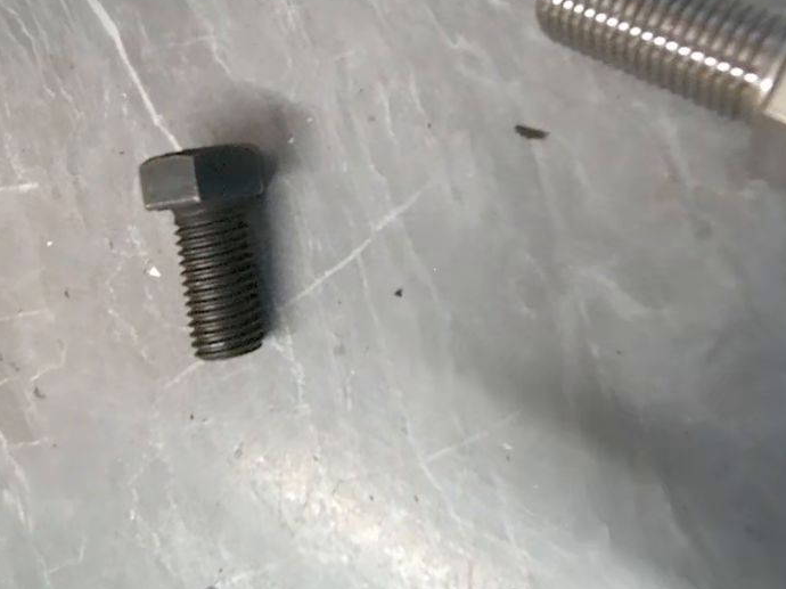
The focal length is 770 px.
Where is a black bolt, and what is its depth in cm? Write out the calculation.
Location: (214, 252)
Edge pixels: (205, 145), (232, 358)
Size in the image = √((232 - 205)² + (358 - 145)²) = 215 px
Actual size ≈ 4.0 cm
Depth = focal length · actual size / size in the image = 770 · 4.0 / 215 = 14.3 cm
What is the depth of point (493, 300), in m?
0.14
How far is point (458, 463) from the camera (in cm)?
14.5
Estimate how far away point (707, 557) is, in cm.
12.5
